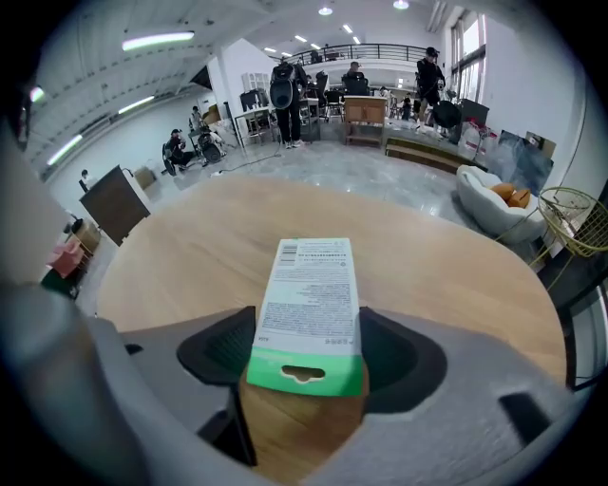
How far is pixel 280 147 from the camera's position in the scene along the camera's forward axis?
2360 mm

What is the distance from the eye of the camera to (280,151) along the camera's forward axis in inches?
85.61

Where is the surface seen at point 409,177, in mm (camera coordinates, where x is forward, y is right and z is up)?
(1171, 1050, 586)

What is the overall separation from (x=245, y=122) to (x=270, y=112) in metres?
0.79

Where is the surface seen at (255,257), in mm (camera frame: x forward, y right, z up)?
(163, -59, -25)

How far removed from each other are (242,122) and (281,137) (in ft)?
6.00

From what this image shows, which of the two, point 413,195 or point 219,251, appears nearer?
point 219,251

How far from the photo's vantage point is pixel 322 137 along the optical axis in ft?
8.10

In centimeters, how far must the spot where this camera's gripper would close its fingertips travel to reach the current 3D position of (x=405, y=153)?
221.5

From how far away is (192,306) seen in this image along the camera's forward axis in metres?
0.12

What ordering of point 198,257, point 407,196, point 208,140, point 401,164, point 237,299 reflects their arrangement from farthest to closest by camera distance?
1. point 208,140
2. point 401,164
3. point 407,196
4. point 198,257
5. point 237,299

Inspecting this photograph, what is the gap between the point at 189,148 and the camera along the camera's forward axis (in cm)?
353.8

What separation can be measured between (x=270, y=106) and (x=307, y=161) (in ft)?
8.07

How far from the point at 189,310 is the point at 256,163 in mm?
2163

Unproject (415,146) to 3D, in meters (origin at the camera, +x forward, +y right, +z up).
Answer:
(1.526, 1.589, 1.290)

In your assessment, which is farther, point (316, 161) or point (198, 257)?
point (316, 161)

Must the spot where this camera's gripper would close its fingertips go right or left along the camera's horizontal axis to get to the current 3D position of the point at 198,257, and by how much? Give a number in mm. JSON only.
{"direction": "left", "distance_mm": 142}

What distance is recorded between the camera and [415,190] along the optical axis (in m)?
1.01

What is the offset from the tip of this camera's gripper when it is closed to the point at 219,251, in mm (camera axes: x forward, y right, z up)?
(70, -108, 34)

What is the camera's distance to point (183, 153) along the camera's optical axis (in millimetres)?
2701

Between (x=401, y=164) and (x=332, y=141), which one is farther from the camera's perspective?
(x=332, y=141)

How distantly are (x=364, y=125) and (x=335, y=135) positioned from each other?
58.7 cm

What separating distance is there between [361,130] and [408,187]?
1.63 m

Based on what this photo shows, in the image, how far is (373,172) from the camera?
1.29m

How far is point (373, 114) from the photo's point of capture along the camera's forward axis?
60.17 inches

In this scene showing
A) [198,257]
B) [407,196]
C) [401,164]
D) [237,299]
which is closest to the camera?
[237,299]
